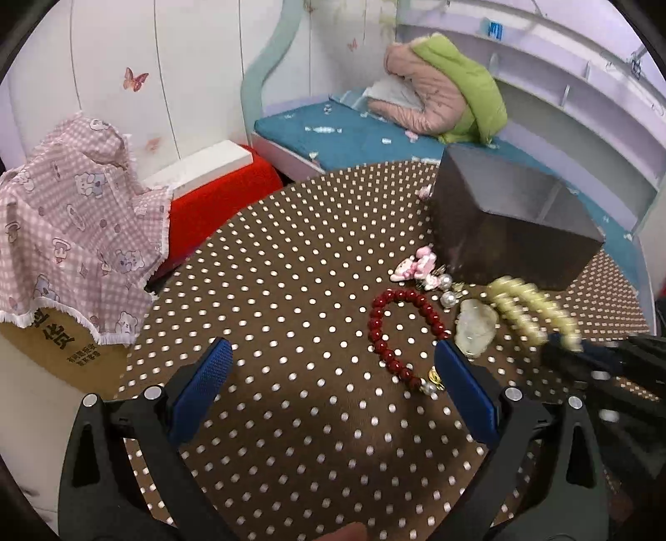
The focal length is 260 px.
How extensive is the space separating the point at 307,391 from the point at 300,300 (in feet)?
0.199

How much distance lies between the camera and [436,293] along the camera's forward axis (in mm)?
169

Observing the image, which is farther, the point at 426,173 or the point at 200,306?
the point at 426,173

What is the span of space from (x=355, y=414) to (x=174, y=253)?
107.4 centimetres

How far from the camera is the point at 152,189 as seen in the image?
82.9 cm

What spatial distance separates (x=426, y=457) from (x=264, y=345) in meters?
0.114

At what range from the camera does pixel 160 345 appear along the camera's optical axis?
0.138 metres

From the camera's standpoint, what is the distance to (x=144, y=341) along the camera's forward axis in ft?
0.454

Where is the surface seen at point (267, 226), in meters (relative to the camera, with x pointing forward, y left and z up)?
(0.211, 0.057, 0.036)

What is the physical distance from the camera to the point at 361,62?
1.242 m

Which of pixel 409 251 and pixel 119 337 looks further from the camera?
pixel 119 337

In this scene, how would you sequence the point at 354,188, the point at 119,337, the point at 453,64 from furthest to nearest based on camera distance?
the point at 453,64
the point at 119,337
the point at 354,188

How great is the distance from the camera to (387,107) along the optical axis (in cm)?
108.1

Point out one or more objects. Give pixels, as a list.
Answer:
- red bead bracelet (396, 328)

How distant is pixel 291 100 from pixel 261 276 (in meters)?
1.396

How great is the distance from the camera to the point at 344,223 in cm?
21.4

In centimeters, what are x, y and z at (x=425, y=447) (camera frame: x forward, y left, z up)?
(10.5, -4.9, -9.6)

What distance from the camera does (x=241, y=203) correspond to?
105.0 cm
